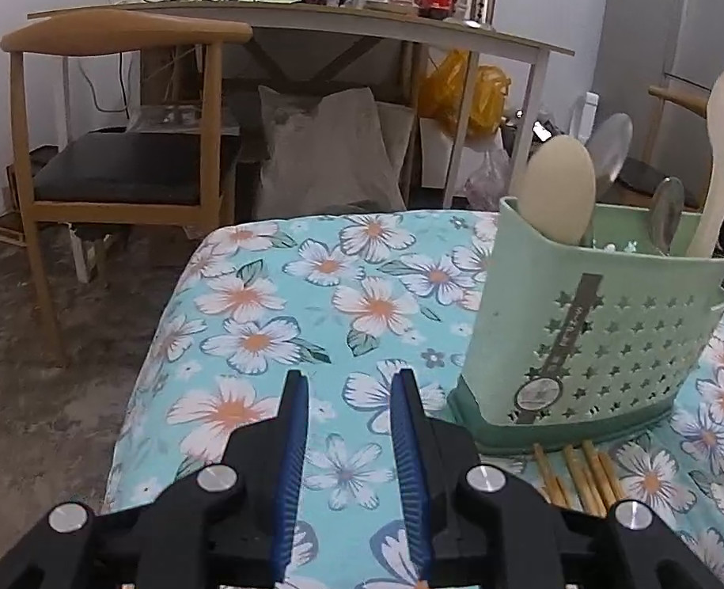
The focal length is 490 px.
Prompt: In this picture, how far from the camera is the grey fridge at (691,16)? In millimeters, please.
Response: About 1398 mm from the camera.

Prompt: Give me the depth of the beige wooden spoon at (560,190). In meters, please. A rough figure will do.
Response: Depth: 0.20 m.

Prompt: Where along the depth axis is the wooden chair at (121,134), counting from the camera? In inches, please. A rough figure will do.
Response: 37 in from the camera.

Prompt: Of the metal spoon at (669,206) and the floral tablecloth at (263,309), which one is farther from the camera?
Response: The farther one is the floral tablecloth.

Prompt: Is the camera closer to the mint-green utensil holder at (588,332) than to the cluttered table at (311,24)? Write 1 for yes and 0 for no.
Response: 1

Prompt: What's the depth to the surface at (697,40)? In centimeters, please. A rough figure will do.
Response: It's 146 cm away.

